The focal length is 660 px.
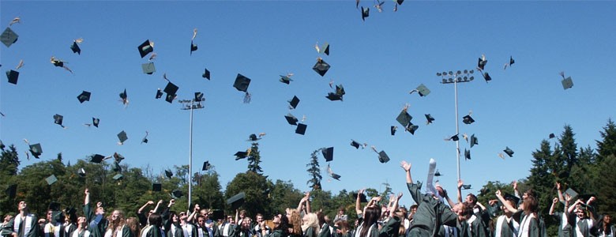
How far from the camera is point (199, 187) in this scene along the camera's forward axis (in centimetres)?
6769

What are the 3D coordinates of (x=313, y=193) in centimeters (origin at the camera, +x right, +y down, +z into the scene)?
(71, 901, 7900)

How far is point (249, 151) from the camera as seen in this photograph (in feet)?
60.0

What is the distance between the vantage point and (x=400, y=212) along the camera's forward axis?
11281mm

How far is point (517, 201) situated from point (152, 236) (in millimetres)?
5801

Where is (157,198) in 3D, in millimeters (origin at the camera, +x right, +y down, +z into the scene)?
(-12478, 6649, 54875)

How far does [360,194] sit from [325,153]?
734 centimetres

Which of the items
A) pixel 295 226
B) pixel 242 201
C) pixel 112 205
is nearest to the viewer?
pixel 295 226

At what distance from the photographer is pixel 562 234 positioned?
35.2ft

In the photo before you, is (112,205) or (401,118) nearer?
(401,118)

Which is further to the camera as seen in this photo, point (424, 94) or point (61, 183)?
point (61, 183)

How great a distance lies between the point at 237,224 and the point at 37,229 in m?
4.28

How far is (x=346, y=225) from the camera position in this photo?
38.4ft

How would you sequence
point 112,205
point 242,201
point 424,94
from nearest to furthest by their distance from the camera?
point 242,201, point 424,94, point 112,205

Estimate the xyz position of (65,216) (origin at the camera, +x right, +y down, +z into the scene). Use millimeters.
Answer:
(-5661, 2273, 15422)

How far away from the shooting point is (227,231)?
1584 cm

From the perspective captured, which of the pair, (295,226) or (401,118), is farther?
(401,118)

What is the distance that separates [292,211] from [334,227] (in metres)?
4.03

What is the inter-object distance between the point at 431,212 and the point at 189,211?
7.13 meters

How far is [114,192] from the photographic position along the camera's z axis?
61969 mm

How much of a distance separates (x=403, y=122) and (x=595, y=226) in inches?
225

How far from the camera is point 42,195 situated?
46062 millimetres

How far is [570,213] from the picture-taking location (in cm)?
1030
